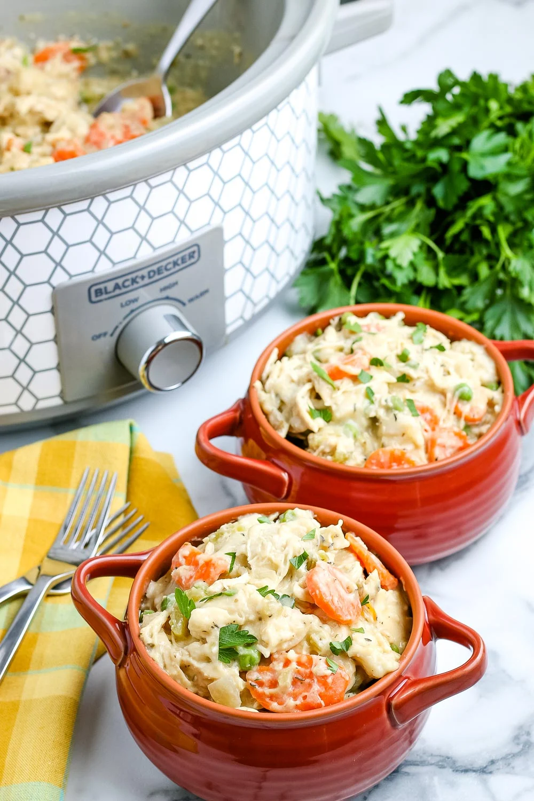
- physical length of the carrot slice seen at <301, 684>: 41 millimetres
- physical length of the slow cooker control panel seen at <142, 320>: 100 millimetres
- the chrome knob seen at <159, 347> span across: 43 millimetres
